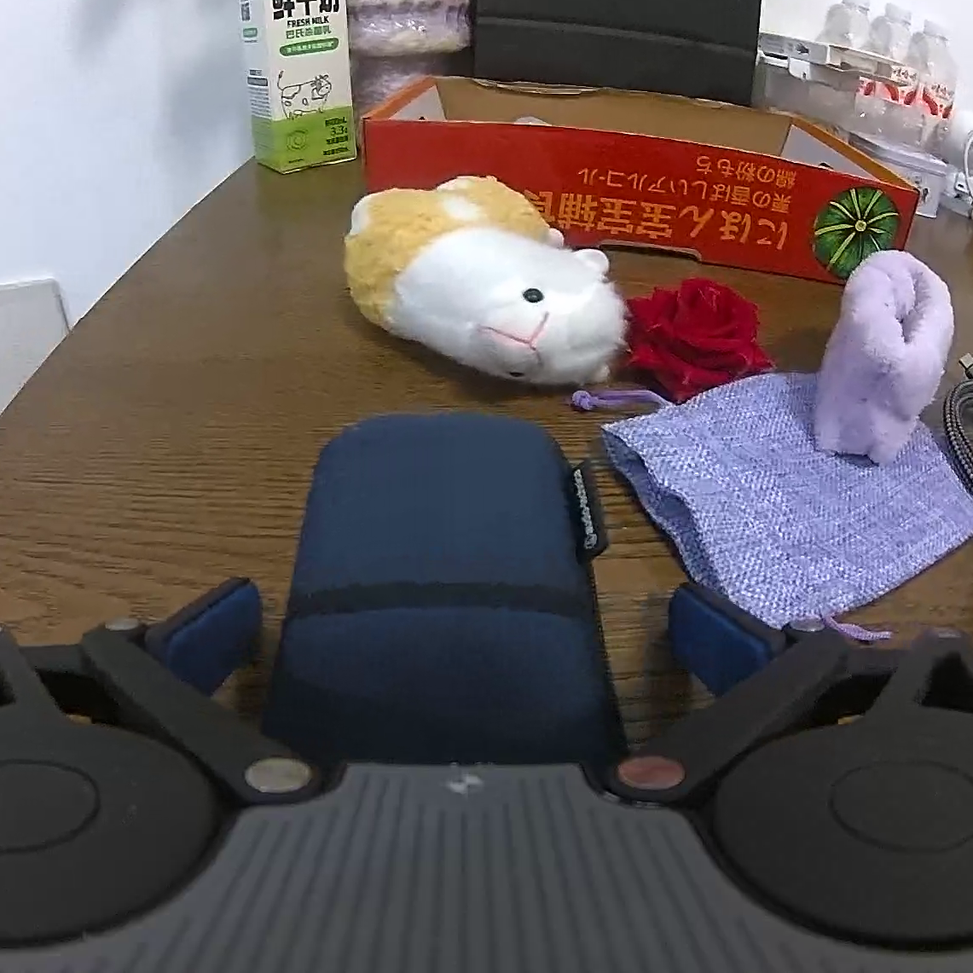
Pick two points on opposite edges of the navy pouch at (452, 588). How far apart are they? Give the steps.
Real span ≈ 6.8 cm
Edge pixels: (292, 588), (593, 589)
Span in the image = √((593 − 292)² + (589 − 588)²) = 301 px
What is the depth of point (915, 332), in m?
0.18
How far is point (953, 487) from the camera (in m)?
0.18
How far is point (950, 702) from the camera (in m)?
0.07
